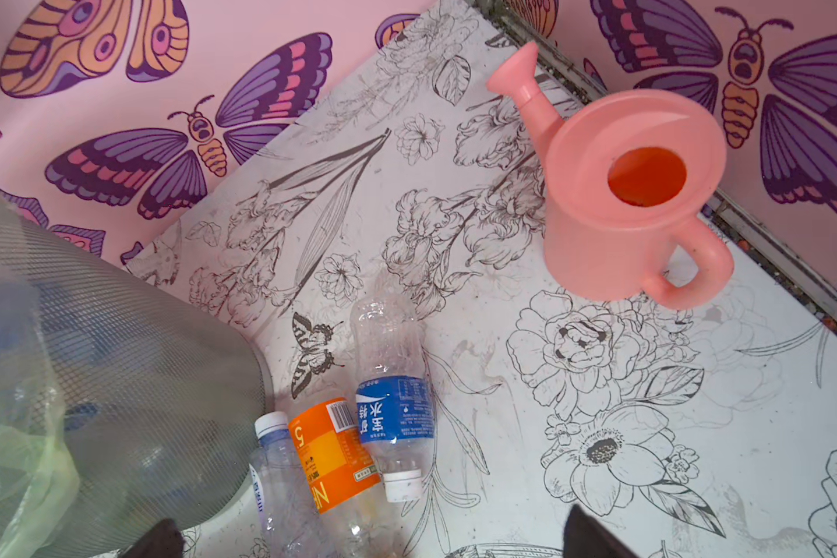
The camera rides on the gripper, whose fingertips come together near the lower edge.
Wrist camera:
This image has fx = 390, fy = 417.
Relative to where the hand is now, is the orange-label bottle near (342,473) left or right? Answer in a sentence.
For alignment with the orange-label bottle near (342,473), the direction of travel is left.
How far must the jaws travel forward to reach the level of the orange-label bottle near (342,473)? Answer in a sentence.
The fingertips would draw level with the orange-label bottle near (342,473) after a forward move of 17.4 cm.
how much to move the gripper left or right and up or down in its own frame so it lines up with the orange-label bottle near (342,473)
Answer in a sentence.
In gripper coordinates, pointing the fingers straight at the orange-label bottle near (342,473) calls for a shift of 2.7 cm to the left and 16.2 cm down.
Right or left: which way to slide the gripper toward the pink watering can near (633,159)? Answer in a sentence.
Aligning the TCP with the pink watering can near (633,159) requires a shift to the right.
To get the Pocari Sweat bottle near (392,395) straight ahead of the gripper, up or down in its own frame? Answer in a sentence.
In the end effector's frame, pointing straight at the Pocari Sweat bottle near (392,395) requires the gripper to move down.
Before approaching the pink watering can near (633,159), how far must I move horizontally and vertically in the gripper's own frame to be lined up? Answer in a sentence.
In the gripper's own frame, pointing the fingers straight at the pink watering can near (633,159) calls for a shift of 16.1 cm to the right and 6.1 cm up.
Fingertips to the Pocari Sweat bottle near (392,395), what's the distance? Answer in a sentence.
The Pocari Sweat bottle near (392,395) is located 22.4 cm from the end effector's fingertips.
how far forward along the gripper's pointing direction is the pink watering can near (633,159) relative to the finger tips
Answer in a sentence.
The axial distance from the jaws to the pink watering can near (633,159) is 20.1 cm.
